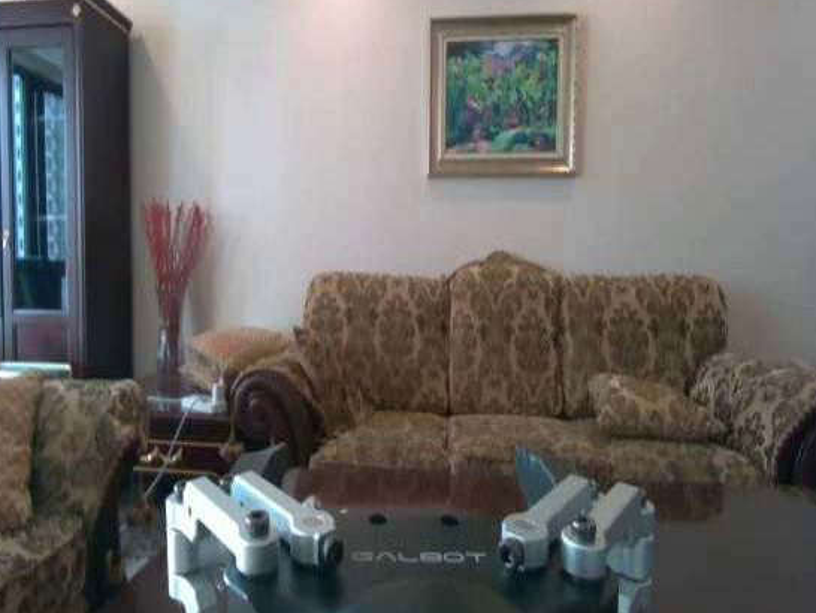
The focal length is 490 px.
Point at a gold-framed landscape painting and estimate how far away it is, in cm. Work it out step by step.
Position in the image: (502, 76)
Edge pixels: (431, 94), (576, 94)
Size in the image = 576 - 431 = 145 px
True size ≈ 79.3 cm
Distance = focal length · true size / size in the image = 490 · 79.3 / 145 = 268.0 cm
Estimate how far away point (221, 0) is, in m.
2.91
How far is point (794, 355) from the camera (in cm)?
251.2
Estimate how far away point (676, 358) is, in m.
2.27
